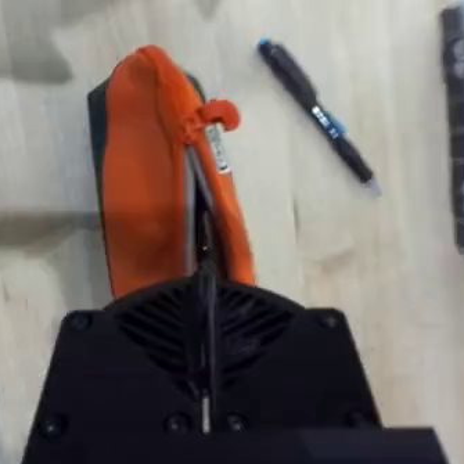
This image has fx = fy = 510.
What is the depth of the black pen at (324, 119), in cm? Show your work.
Real size ~ 14.4 cm
Opposite edges: (263, 40), (380, 191)
Apparent size = sqrt((380 - 263)**2 + (191 - 40)**2) = 191 px
Distance from the camera = focal length * real size / apparent size = 510 * 14.4 / 191 = 38.5 cm
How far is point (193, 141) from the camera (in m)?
0.251
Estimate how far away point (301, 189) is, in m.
0.375
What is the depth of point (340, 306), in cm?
39.3
